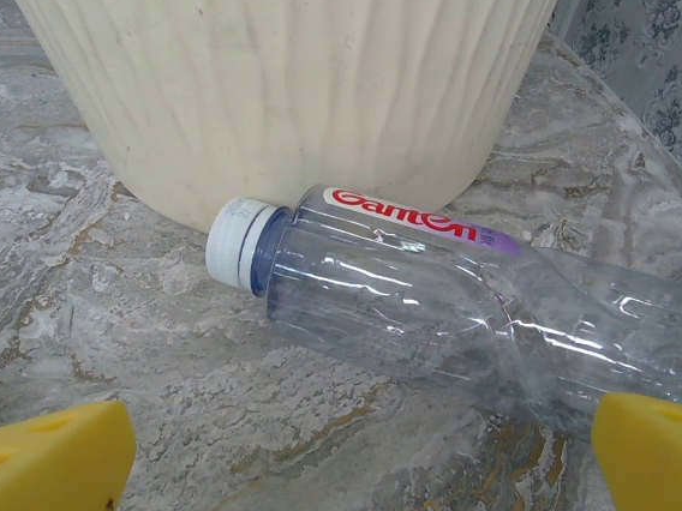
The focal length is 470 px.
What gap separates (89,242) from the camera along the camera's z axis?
0.204 metres

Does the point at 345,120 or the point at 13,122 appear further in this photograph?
the point at 13,122

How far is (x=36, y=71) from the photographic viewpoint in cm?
28.4

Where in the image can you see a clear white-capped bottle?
(454, 307)

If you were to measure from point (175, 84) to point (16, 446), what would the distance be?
105 millimetres

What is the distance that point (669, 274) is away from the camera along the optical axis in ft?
0.668

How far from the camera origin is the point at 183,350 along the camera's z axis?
17.5 centimetres

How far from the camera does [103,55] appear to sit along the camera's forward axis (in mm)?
144

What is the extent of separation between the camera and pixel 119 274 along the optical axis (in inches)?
7.67

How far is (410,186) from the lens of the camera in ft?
0.619

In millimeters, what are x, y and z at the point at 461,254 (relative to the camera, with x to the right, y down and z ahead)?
(39, 0, 149)

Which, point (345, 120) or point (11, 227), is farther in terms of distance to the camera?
point (11, 227)

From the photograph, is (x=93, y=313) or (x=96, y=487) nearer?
(x=96, y=487)

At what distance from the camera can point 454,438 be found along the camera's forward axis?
0.157m

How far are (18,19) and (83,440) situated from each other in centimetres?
35.7

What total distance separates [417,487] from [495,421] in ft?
0.117

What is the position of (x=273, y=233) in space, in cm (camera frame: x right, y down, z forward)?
(-2.2, -0.7, 15.5)

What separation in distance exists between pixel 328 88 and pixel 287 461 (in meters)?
0.117
